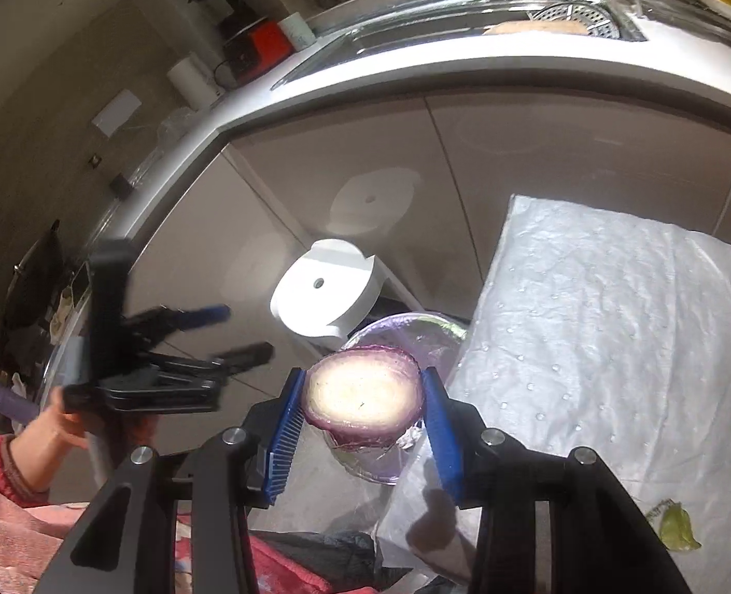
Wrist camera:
Input: how far apart the curved grey counter at x=415, y=80 and the spot at pixel x=552, y=136
Output: Approximately 0.19 m.
Input: Distance of the halved red onion at x=363, y=396 relative to the worktop at x=596, y=328?
Output: Approximately 0.24 m.
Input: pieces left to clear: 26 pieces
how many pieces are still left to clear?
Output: there are 26 pieces left to clear.
Input: depth check: the halved red onion at x=363, y=396 vs the curved grey counter at x=415, y=80, which is farther
Output: The curved grey counter.
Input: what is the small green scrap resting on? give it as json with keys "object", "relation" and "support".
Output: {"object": "small green scrap", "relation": "on", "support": "silvery covered surface"}
Input: Tell me how far into the scene the worktop at x=596, y=328 sits, measured from the camera.
Output: Approximately 0.23 m.
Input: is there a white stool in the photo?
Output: yes, there's a white stool in front of the cabinets.
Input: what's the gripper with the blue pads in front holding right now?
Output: a cut red onion
